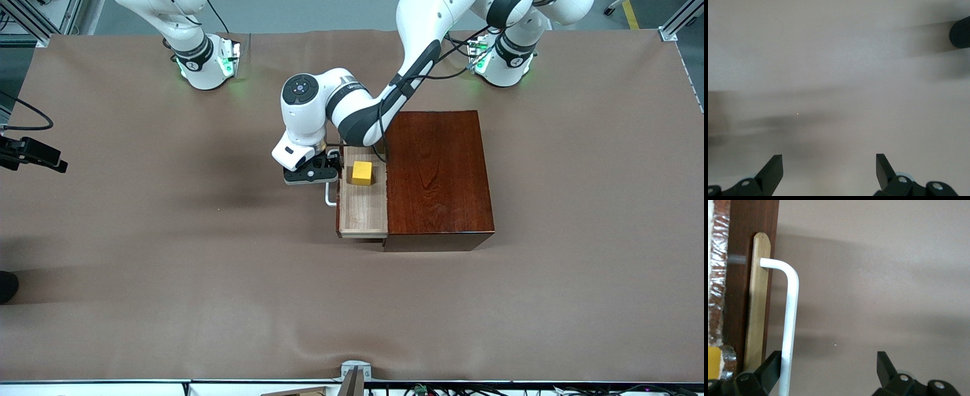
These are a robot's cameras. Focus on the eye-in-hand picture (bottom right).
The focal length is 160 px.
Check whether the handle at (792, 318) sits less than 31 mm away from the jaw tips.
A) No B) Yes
A)
